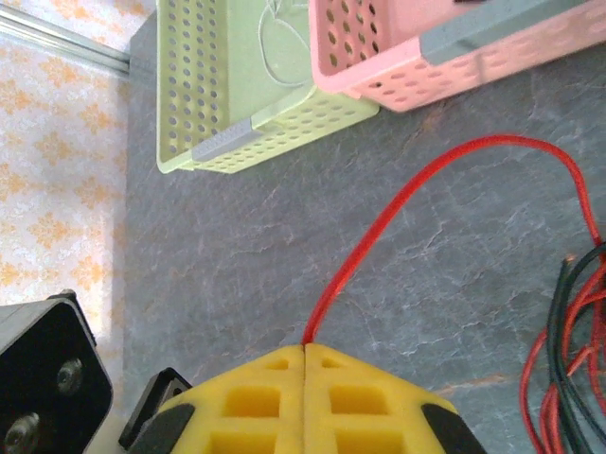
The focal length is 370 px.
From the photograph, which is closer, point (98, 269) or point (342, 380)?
point (342, 380)

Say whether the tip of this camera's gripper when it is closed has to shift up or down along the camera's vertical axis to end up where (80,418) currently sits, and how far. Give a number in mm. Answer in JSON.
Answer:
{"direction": "down", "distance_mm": 21}

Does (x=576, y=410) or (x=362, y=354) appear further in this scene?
(x=362, y=354)

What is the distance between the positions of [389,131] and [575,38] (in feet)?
0.394

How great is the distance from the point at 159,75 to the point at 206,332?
280 millimetres

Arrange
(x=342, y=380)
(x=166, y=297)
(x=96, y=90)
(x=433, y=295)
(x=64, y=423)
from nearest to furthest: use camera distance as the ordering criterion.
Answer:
(x=342, y=380) → (x=64, y=423) → (x=433, y=295) → (x=166, y=297) → (x=96, y=90)

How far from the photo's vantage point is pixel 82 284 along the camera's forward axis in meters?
0.628

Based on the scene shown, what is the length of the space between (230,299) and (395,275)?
202mm

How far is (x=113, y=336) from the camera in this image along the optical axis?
2.134ft

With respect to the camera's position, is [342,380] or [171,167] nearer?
[342,380]

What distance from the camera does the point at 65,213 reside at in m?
0.623

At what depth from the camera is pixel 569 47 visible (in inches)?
7.44

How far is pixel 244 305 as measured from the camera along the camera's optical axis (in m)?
0.379

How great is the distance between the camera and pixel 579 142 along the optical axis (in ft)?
0.636

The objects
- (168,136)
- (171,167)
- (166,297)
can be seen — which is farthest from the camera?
(166,297)

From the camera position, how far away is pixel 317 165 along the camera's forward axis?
323 millimetres

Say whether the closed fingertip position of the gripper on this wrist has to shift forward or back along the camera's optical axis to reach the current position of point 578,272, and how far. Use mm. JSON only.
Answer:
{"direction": "forward", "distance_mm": 90}

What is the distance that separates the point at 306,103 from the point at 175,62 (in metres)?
0.222

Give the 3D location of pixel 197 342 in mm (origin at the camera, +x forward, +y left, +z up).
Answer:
(436, 129, -141)

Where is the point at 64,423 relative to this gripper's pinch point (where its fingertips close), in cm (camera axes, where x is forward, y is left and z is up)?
(0.7, 6.7, -2.0)

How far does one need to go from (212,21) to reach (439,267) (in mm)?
374

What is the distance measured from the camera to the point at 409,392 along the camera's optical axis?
6.7 centimetres

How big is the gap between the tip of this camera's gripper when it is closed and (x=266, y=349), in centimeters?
27.4

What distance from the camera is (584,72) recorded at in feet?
0.638

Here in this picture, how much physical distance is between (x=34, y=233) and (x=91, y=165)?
0.149 metres

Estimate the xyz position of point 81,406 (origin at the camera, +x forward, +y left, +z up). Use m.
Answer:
(0.108, 0.066, -0.054)

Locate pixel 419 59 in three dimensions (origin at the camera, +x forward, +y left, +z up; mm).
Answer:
(169, -52, 76)
